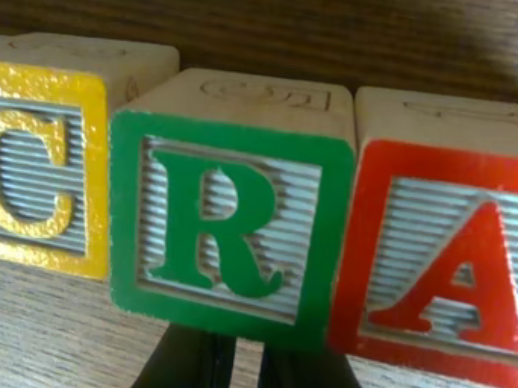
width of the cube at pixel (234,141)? about 3.0 centimetres
